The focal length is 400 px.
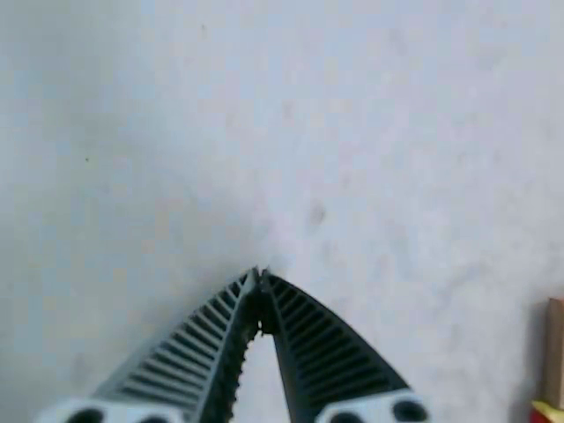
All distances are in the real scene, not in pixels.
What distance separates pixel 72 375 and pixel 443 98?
0.16m

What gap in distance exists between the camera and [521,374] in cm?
13.5

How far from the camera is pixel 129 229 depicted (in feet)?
0.47

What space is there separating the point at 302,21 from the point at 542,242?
115mm

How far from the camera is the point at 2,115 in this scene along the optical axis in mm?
148

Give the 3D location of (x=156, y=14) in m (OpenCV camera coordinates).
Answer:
(-0.047, -0.074, 0.149)

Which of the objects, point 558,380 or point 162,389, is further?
point 558,380

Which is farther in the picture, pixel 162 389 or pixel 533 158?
pixel 533 158

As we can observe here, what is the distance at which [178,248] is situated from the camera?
0.14m

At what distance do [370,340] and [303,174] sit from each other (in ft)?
0.20

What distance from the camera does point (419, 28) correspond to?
0.474 ft

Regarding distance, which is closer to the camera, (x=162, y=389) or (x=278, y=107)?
(x=162, y=389)

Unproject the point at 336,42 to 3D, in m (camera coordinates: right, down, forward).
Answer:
(0.020, -0.062, 0.145)

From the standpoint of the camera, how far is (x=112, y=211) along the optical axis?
14.4 centimetres

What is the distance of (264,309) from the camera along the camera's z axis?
4.60 inches

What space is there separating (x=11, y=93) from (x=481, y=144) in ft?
0.57

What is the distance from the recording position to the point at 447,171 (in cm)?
14.0

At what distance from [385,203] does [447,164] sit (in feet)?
0.08

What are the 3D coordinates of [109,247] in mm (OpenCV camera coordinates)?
(-62, 12, 143)

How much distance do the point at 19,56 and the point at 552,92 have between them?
196mm

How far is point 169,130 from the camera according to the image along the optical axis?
14.5 cm
